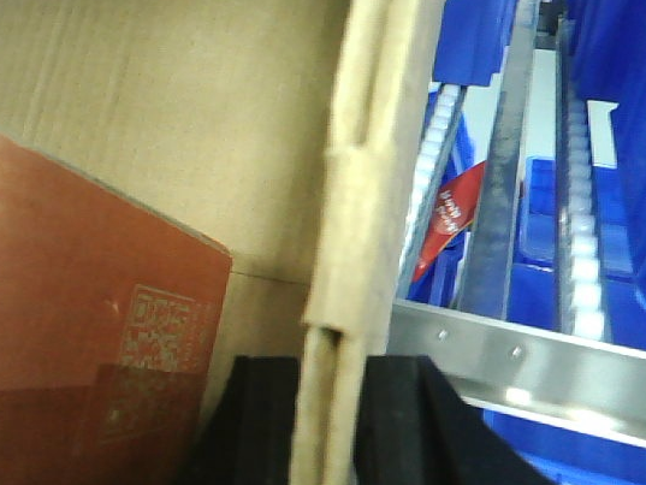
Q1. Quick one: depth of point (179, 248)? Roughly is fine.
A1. 8 inches.

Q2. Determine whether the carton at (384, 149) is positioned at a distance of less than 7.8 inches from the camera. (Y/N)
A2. Y.

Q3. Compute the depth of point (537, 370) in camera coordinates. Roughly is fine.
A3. 18 inches.

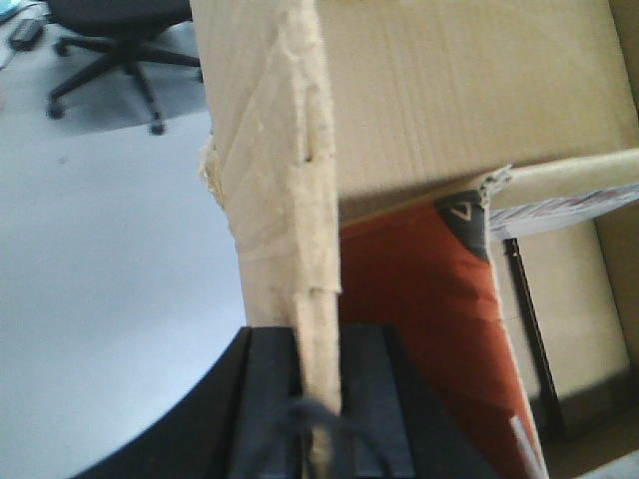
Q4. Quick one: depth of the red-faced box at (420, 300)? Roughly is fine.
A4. 8 inches.

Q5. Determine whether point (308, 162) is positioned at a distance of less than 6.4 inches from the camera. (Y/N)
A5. Y.

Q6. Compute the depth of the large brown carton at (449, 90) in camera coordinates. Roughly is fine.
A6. 12 inches.

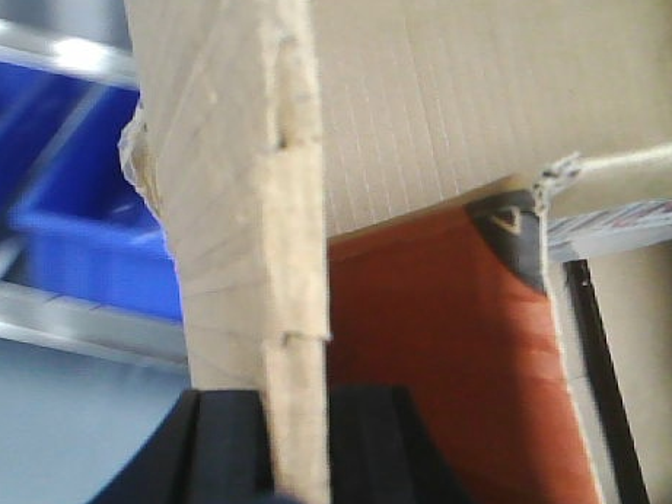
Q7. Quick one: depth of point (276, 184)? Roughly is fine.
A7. 3 inches.

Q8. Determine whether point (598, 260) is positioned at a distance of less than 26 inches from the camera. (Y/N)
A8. Y.

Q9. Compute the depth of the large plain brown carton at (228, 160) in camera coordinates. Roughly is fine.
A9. 4 inches.

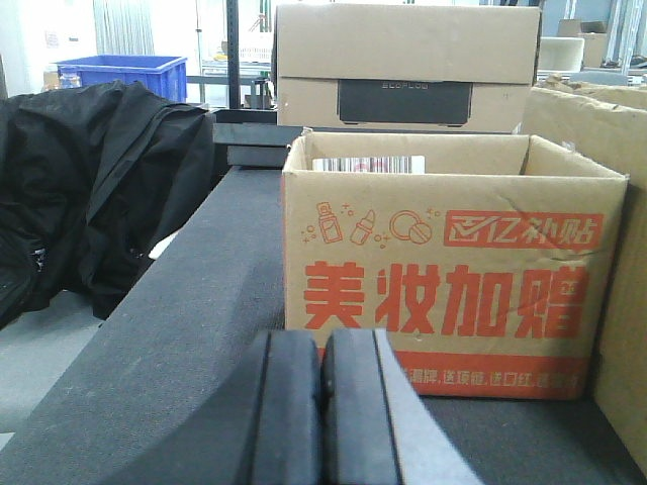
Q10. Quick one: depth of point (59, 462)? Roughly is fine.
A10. 12 inches.

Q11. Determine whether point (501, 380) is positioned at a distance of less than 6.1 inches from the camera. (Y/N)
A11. N.

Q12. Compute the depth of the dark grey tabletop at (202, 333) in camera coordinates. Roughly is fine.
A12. 17 inches.

